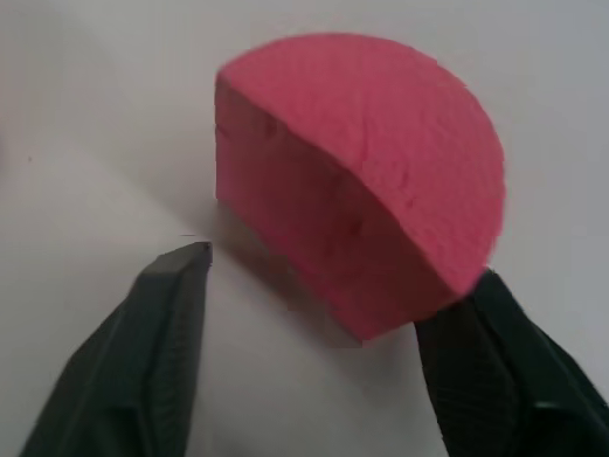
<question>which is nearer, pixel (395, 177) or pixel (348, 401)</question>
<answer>pixel (395, 177)</answer>
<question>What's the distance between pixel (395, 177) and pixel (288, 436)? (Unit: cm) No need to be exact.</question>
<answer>about 6 centimeters</answer>
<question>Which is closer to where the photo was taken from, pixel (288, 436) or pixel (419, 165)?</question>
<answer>pixel (419, 165)</answer>
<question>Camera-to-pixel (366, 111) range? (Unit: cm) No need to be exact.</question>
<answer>about 7 centimeters</answer>
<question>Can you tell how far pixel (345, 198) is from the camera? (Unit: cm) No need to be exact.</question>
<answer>about 7 centimeters</answer>
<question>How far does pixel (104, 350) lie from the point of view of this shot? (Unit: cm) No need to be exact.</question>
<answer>about 6 centimeters</answer>
